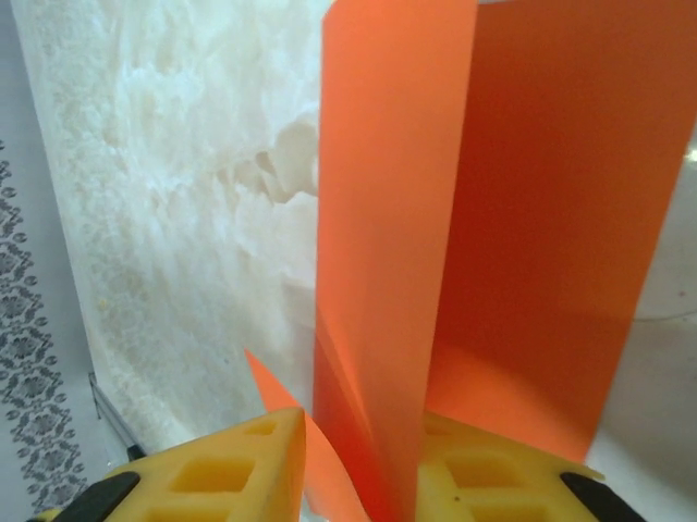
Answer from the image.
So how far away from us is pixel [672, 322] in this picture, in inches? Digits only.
3.1
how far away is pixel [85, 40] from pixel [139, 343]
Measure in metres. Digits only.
0.234
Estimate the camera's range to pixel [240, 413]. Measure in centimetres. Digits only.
23.3
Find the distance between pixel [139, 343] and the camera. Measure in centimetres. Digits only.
36.3
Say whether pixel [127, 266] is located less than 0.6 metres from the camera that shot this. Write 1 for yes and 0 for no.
1
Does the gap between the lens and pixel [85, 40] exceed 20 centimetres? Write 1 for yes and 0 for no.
1
